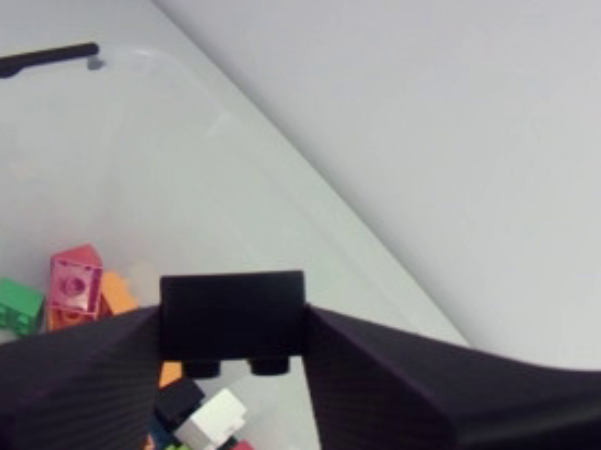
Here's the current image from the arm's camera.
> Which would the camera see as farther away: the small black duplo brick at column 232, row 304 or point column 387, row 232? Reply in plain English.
Point column 387, row 232 is further.
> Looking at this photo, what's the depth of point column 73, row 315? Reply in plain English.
Roughly 28.6 cm.
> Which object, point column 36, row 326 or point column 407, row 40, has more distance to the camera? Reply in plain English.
Point column 407, row 40, by depth.
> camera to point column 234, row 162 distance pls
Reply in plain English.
I'd estimate 23.0 cm.
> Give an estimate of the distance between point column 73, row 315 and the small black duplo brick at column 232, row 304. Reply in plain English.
They're about 22.7 cm apart.
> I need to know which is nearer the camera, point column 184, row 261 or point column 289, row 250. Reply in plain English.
Looks like point column 289, row 250.
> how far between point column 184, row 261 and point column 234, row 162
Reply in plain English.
Straight line: 7.2 cm.
